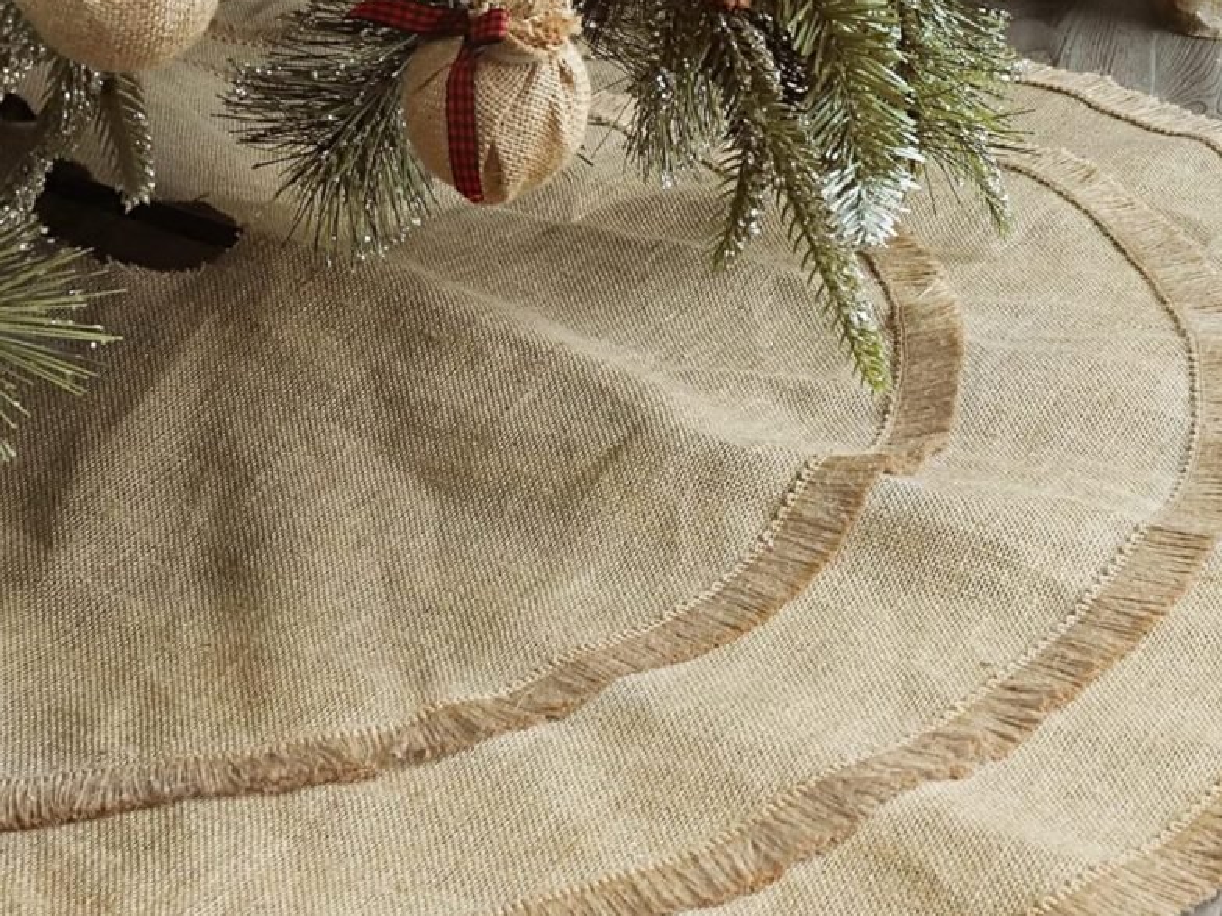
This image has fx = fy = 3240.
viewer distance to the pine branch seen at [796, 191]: 1.4 m.
